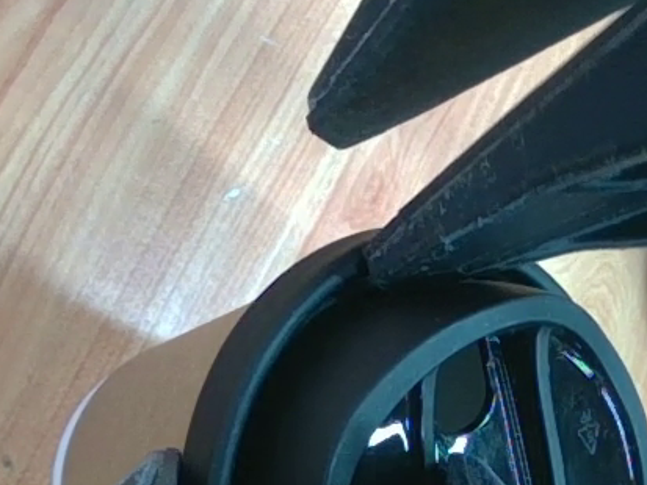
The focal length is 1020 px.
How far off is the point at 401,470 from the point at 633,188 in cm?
4.8

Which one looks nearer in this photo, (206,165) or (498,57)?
(498,57)

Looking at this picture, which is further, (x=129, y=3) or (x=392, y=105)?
(x=129, y=3)

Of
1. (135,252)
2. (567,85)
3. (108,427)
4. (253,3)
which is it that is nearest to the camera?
(567,85)

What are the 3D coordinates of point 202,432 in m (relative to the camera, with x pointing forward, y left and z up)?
(0.137, 0.017, -0.026)

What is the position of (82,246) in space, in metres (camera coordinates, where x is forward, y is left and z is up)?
(0.228, 0.054, -0.001)

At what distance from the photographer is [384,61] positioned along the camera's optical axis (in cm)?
14.3

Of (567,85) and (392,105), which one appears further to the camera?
(392,105)

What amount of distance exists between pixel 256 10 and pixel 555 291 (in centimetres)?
13.2

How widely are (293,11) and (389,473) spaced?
16.4 centimetres

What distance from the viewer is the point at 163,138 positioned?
244mm

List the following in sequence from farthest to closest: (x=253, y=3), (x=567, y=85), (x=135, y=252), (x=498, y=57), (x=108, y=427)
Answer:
(x=253, y=3) → (x=135, y=252) → (x=108, y=427) → (x=498, y=57) → (x=567, y=85)

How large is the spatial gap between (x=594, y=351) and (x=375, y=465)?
0.04 meters

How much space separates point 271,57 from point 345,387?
149 millimetres

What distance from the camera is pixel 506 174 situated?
0.12 m

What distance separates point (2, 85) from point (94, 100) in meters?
0.02

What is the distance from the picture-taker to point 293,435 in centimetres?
13.3

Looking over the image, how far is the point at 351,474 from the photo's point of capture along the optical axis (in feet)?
0.42

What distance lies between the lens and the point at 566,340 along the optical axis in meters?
0.15

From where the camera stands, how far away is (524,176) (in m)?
0.12

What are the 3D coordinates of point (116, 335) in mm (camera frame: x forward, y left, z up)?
(230, 47, -21)

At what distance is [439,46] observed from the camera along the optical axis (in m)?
0.14

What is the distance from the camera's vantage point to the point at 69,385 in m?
0.22
